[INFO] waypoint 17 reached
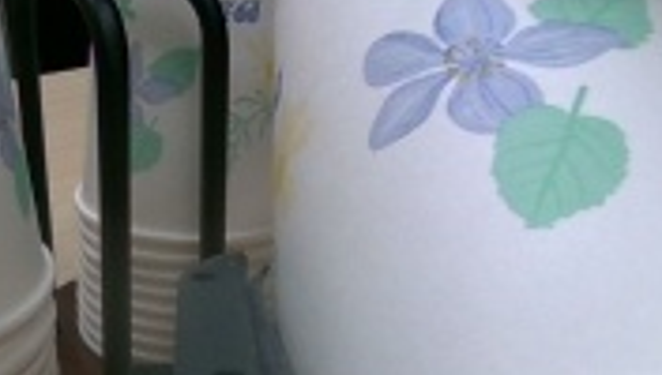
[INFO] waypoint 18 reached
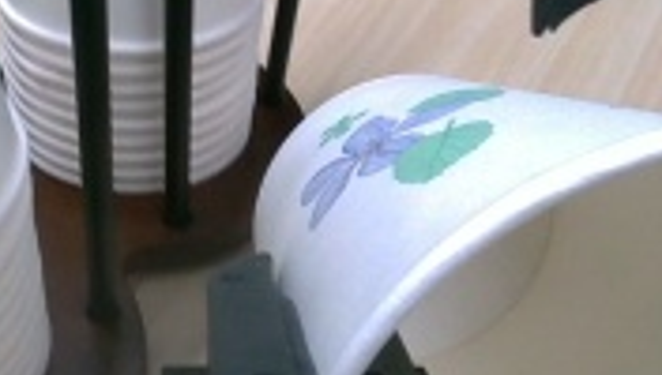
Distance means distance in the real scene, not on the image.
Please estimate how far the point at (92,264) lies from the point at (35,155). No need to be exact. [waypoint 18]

It's about 6 cm.

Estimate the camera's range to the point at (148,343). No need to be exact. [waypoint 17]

I'd estimate 23 cm.

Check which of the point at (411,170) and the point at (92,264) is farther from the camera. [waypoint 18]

The point at (92,264), it's more distant.

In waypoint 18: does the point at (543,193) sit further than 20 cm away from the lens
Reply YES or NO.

NO

